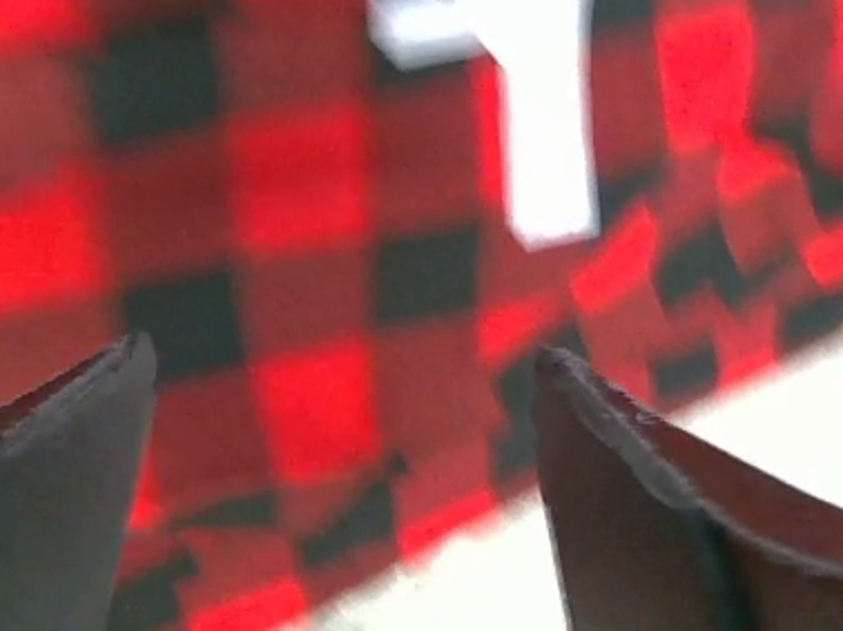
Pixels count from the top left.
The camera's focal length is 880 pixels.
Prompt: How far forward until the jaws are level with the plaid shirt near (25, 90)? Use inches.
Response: About 3.2 inches.

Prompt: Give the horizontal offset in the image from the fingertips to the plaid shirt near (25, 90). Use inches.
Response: 3.1 inches to the left.

